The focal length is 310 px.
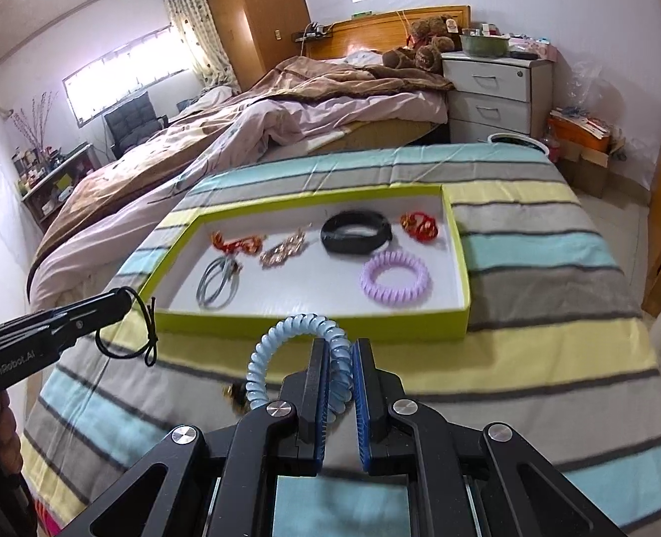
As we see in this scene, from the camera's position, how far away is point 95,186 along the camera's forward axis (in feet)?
3.531

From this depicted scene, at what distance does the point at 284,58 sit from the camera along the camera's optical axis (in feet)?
6.693

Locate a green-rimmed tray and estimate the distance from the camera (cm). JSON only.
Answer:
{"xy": [307, 285], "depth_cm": 25.7}

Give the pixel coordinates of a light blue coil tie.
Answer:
(285, 336)

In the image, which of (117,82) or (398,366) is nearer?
(398,366)

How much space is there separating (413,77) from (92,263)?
1.347m

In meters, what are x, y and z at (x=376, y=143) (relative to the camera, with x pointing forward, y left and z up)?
(1.054, -0.167, 0.458)

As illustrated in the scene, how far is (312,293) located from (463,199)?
19.1cm

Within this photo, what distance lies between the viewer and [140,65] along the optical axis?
1988mm

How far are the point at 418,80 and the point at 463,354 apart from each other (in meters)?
1.256

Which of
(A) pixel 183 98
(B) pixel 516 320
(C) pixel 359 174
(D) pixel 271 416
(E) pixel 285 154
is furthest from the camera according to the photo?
(A) pixel 183 98

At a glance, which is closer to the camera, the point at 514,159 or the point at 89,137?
the point at 514,159

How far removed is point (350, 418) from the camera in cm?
16.7

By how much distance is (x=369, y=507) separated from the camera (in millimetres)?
123

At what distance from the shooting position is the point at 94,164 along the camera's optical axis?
1.859 m

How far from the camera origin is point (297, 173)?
0.437 meters

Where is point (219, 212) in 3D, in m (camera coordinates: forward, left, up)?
(0.341, 0.131, 0.066)

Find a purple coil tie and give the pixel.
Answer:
[395, 278]

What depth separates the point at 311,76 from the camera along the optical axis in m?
1.633

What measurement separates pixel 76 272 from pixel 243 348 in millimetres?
674
